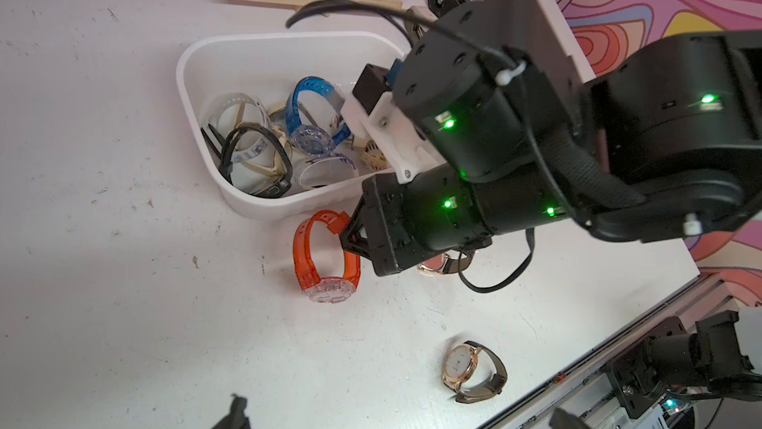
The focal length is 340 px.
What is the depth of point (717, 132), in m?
0.14
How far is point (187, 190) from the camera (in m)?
0.32
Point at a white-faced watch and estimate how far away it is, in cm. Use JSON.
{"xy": [462, 356], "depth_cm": 35.1}
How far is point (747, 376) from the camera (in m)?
0.36
